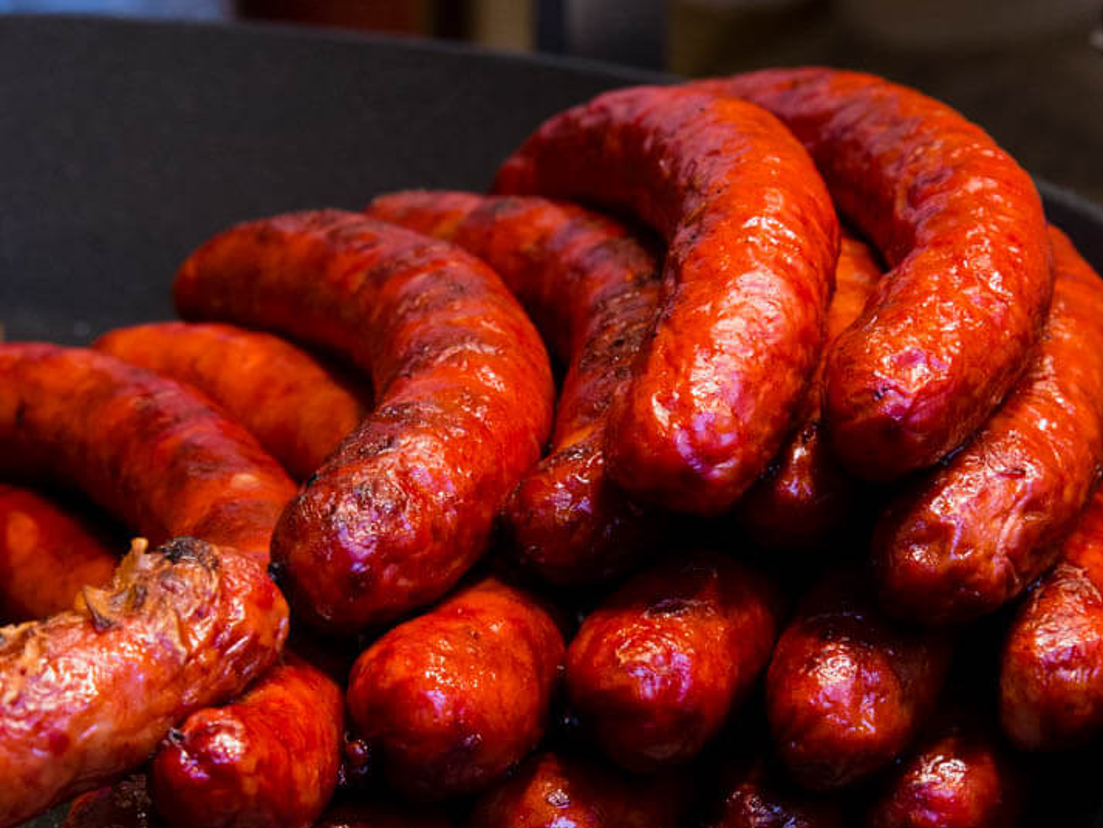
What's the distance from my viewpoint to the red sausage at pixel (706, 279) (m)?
0.582 m
